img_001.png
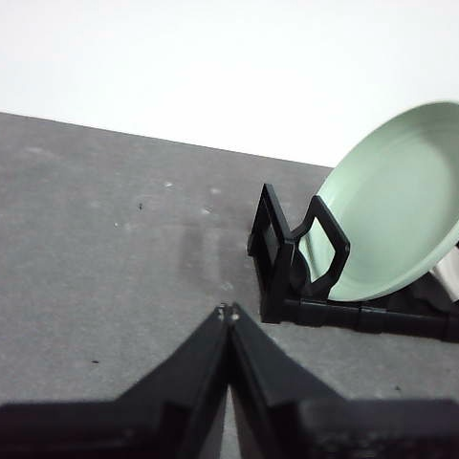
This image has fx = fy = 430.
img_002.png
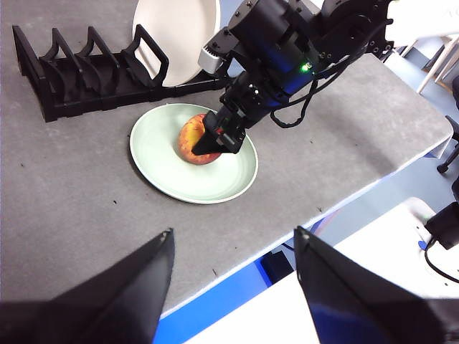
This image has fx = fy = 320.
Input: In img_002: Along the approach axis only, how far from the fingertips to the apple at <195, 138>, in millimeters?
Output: Close to 332 mm.
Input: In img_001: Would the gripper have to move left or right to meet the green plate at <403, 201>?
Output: That's right.
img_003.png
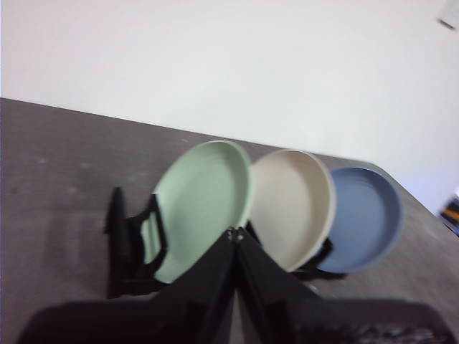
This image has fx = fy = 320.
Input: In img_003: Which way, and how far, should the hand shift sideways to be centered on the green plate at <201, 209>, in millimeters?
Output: I'd say 47 mm left.
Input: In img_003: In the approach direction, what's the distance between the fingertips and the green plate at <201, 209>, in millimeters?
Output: 292 mm in the pointing direction.
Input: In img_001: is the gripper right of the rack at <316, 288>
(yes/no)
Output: no
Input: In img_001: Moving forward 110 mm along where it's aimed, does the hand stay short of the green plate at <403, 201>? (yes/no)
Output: yes
